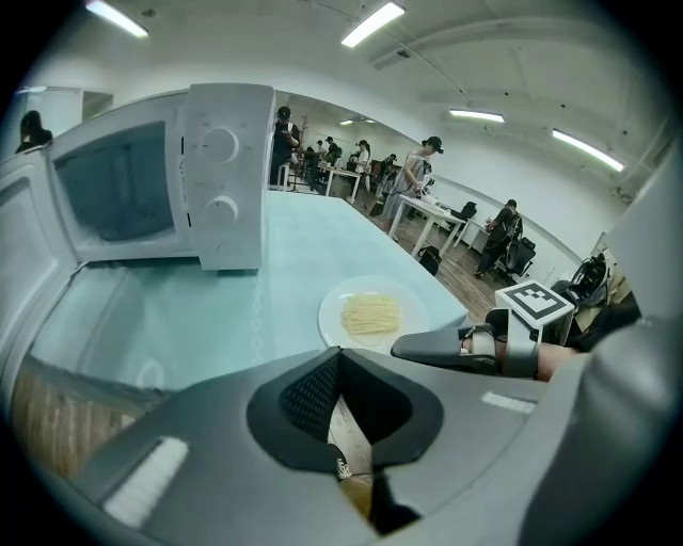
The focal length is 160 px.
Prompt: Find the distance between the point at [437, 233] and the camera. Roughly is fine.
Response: 3778 mm

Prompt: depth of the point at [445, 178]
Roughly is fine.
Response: 3766 mm

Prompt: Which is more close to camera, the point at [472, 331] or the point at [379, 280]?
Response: the point at [472, 331]

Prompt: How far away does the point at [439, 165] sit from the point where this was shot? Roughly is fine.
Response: 3812 mm

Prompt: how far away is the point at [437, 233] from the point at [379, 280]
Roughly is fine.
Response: 4399 mm

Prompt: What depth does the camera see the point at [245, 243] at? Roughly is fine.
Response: 206 mm

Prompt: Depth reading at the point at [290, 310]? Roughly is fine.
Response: 210 mm

